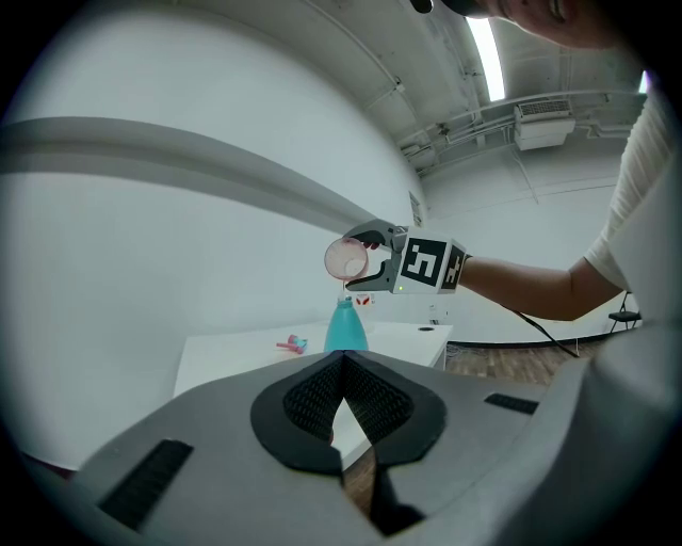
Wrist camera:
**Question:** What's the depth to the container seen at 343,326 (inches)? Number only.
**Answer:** 9.2

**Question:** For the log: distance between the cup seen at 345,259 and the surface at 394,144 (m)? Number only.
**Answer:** 2.496

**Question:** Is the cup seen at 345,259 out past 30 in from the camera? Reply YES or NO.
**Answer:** NO

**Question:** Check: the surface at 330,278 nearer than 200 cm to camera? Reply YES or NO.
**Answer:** YES

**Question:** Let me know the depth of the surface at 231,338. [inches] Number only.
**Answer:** 18.2

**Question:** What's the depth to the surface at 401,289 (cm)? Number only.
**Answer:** 20.3

